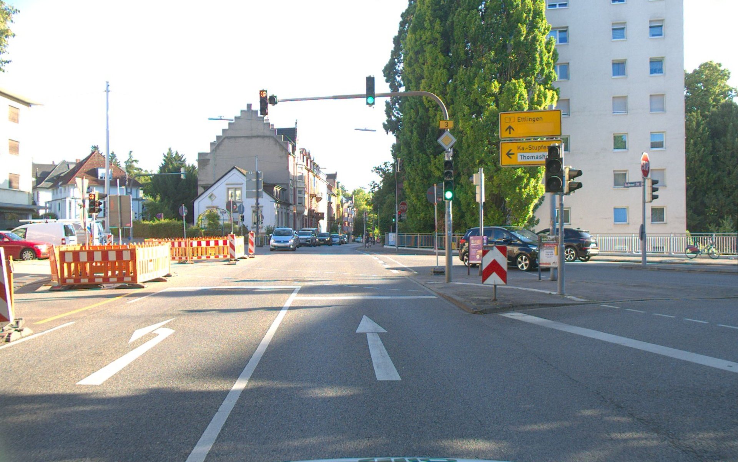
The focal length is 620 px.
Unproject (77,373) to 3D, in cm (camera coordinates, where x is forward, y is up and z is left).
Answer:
(682, -153, 328)

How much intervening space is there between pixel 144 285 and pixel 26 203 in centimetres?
4584

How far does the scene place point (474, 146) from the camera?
140 ft

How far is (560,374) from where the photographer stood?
6.89 metres

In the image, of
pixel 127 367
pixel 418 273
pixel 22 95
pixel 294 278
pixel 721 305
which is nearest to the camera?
pixel 127 367

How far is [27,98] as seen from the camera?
53865 mm

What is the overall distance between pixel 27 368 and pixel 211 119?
34486mm

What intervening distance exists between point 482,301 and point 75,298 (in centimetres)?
993

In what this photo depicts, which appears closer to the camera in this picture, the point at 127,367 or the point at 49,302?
the point at 127,367

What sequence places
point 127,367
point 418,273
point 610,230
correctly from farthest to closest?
point 610,230 → point 418,273 → point 127,367

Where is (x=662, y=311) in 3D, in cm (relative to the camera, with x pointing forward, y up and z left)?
(1211, -157, -560)

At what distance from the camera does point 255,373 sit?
691 centimetres

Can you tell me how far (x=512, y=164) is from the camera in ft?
59.1

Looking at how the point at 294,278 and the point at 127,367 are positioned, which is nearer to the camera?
the point at 127,367

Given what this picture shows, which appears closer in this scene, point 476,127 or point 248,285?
point 248,285

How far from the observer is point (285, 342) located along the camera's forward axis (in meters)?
8.77

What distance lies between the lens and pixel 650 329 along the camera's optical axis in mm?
9984

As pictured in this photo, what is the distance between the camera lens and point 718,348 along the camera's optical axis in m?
8.50

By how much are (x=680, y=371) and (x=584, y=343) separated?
174cm

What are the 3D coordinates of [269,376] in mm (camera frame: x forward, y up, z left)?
(6791, -1551, 1158)

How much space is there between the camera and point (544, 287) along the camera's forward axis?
15.6 metres

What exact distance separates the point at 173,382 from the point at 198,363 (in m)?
0.88

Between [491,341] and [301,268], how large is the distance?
16752 mm
